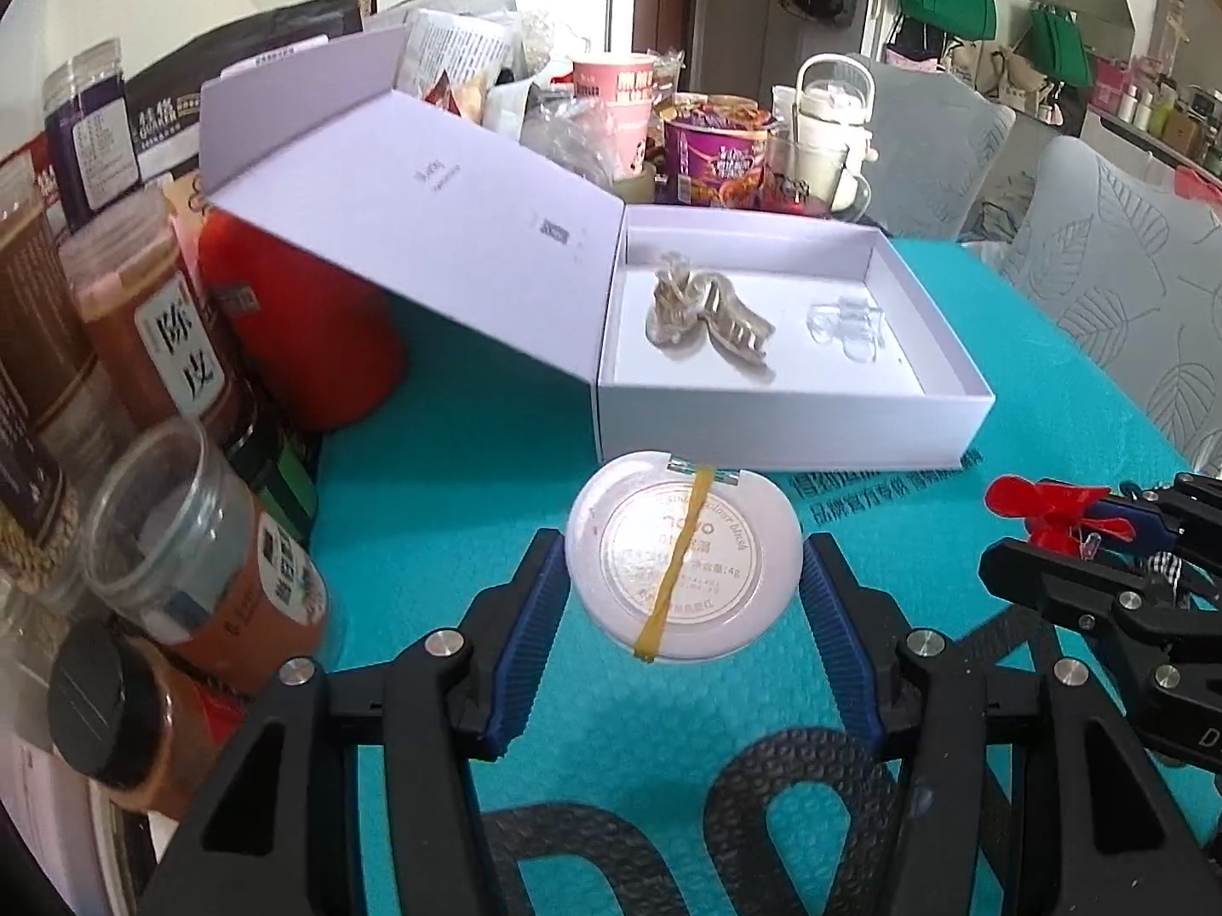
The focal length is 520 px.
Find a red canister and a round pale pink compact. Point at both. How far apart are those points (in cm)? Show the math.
Red canister: pixel (298, 332), depth ≈ 22.2 cm
Round pale pink compact: pixel (681, 586), depth ≈ 10.1 cm
Offset in the image plane ≈ 21.6 cm
Depth offset = 22.2 - 10.1 = 12.1 cm
Total distance = √(offset in the image plane² + depth offset²) = √(21.6² + 12.1²) = 24.8 cm
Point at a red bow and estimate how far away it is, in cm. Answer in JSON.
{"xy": [1052, 505], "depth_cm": 11.0}
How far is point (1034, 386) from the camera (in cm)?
34.4
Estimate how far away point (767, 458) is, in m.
0.268
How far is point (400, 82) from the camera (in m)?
0.426
